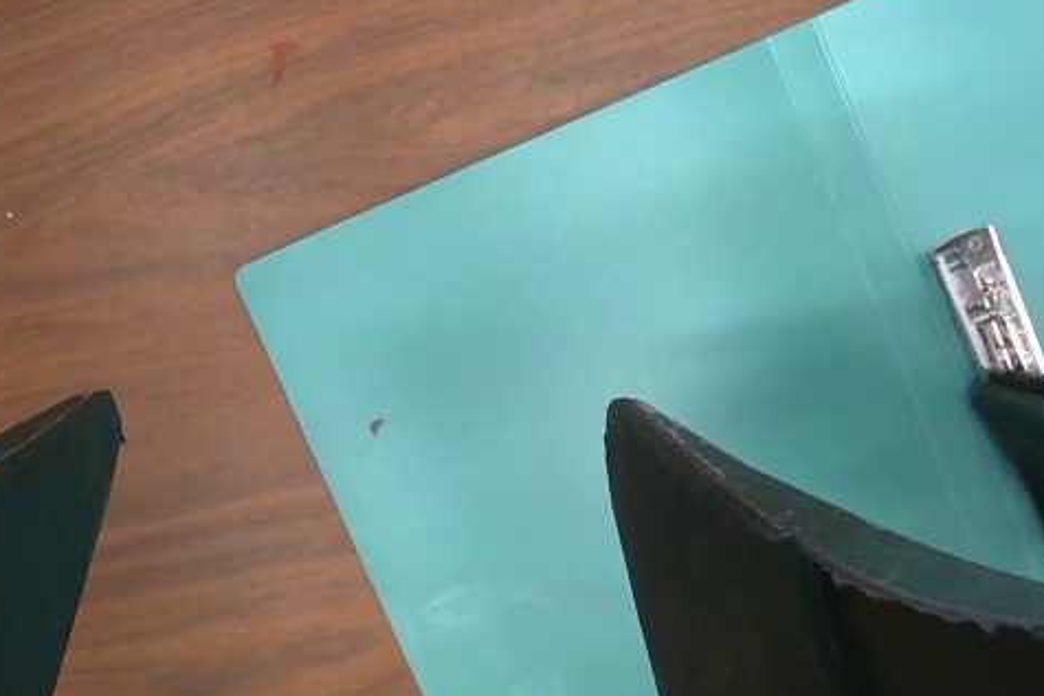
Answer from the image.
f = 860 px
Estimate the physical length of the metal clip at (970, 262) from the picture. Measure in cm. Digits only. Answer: 6.0
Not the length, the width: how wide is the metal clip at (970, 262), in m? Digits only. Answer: 0.028
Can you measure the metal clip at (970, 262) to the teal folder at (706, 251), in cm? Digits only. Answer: 10.9
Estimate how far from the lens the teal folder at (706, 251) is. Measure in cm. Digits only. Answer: 34.5
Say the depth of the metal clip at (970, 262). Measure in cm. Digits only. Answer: 34.6
